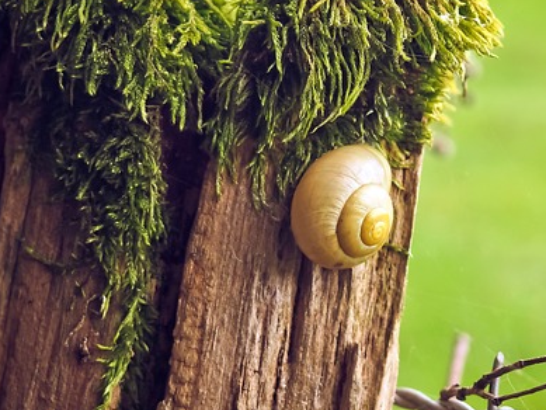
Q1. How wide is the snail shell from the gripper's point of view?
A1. approximately 1.8 cm

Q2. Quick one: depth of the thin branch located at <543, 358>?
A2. approximately 19.7 cm

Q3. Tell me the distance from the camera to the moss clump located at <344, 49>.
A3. approximately 20.1 cm

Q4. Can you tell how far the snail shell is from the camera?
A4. approximately 19.5 cm

